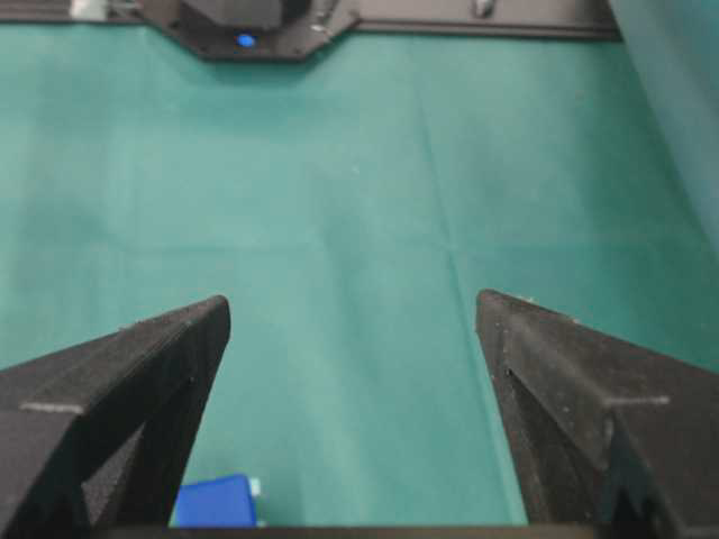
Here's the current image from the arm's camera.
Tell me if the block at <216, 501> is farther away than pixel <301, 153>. no
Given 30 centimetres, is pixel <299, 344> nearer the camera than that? no
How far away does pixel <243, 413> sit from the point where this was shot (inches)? approx. 18.0 inches
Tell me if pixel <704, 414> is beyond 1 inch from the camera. yes
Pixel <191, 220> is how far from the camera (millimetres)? approx. 529 millimetres
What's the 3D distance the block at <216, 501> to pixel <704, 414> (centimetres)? approx. 34.1 centimetres
